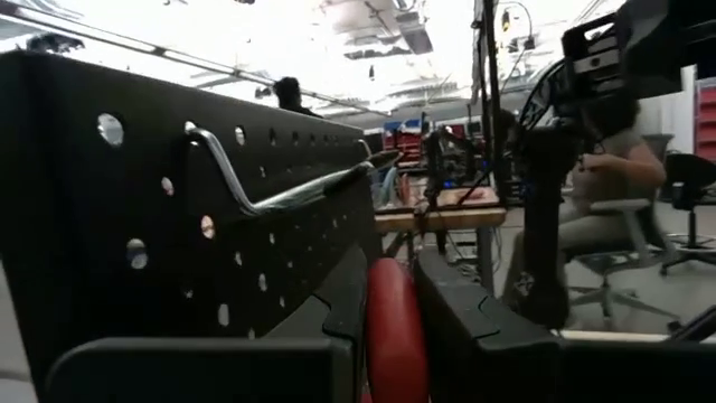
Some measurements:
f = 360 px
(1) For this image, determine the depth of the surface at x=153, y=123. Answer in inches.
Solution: Around 3.5in.
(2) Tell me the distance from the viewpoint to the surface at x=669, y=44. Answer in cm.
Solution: Around 20.4cm.
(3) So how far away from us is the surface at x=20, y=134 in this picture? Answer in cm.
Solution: Around 6.6cm.
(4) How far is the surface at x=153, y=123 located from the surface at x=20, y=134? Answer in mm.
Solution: Around 27mm.
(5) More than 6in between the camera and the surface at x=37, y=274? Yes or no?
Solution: No.
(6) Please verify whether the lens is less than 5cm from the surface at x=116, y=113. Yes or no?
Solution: No.
